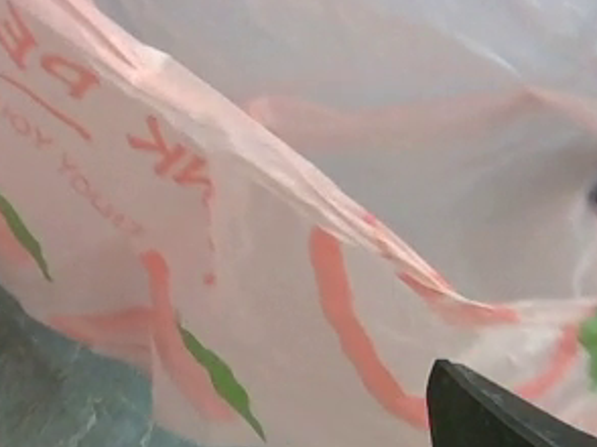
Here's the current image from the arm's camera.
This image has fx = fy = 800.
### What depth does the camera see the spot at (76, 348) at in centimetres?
Around 43.3 cm.

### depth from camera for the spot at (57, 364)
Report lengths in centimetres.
Depth: 41.4 cm.

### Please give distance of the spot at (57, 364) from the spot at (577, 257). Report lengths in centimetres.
That's roughly 28.1 cm.

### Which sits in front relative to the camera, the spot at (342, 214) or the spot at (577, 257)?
Going with the spot at (342, 214).

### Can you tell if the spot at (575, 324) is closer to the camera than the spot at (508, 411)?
no

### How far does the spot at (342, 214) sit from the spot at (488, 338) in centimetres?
Roughly 4.6 cm in a straight line.

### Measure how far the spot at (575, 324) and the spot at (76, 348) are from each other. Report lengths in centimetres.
roughly 31.0 cm

